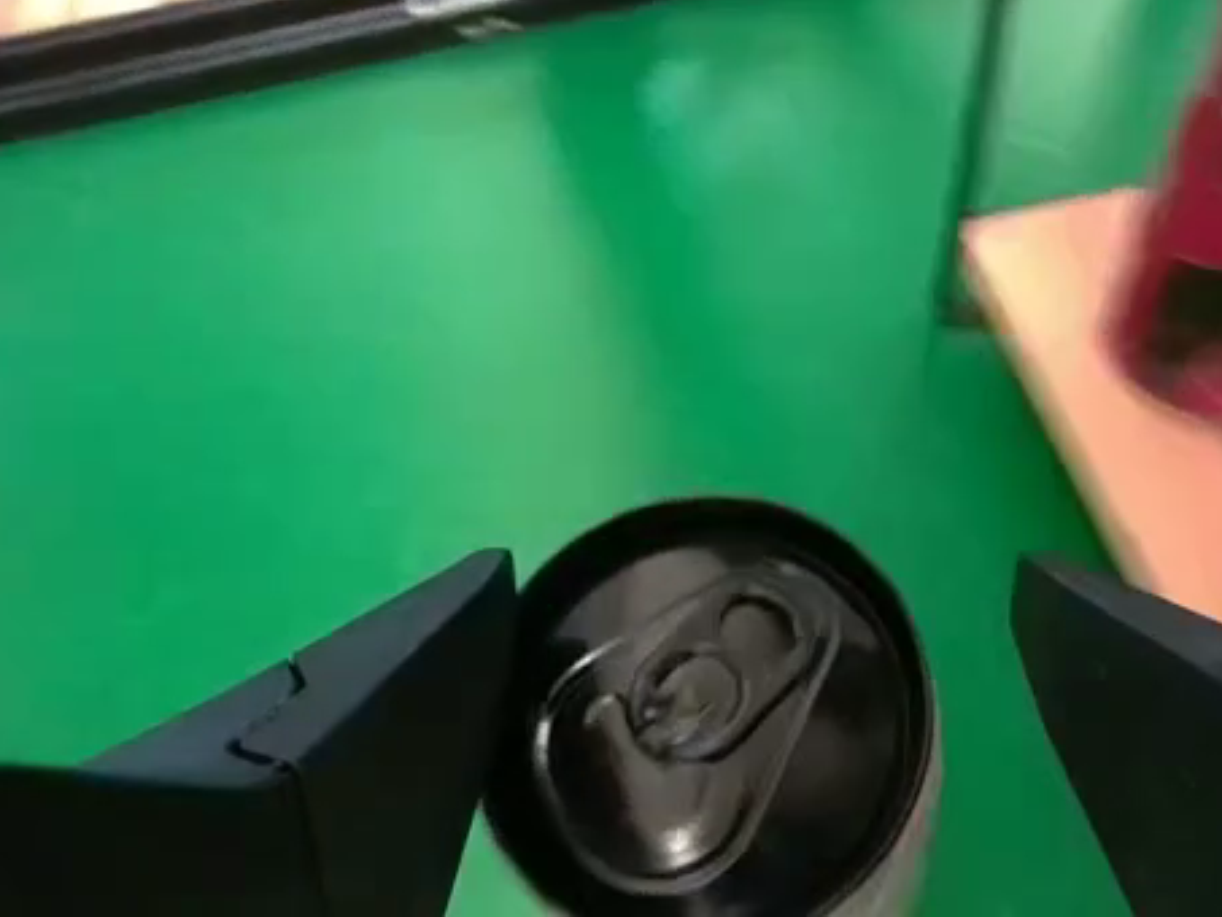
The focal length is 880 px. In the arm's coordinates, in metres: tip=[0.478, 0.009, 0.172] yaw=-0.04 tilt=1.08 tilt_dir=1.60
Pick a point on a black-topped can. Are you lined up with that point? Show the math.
Black-topped can: pixel (716, 786)
Spot straight below the gripper: (766, 606)
Gap right in the image ~ -0.007 m
Gap up in the image ~ -0.021 m
Image right, in the arm's axes = (cos(yaw), sin(yaw)) = (cos(-0.04), sin(-0.04)) = (0.999, -0.040)
Image up, in the arm's axes = (-sin(yaw), cos(yaw)) = (0.040, 0.999)
Move = gap right * image right + gap up * image up = -0.007 * (0.999, -0.040) + (-0.021) * (0.040, 0.999) = (-0.008, -0.021) m
Target = tip + move = (0.478, 0.009) + (-0.008, -0.021) = (0.470, -0.012) m
Length of the move = sqrt((-0.008)**2 + (-0.021)**2) = 0.022 m
Lined up (within 0.02 m)? 0.022 >= 0.02, so no
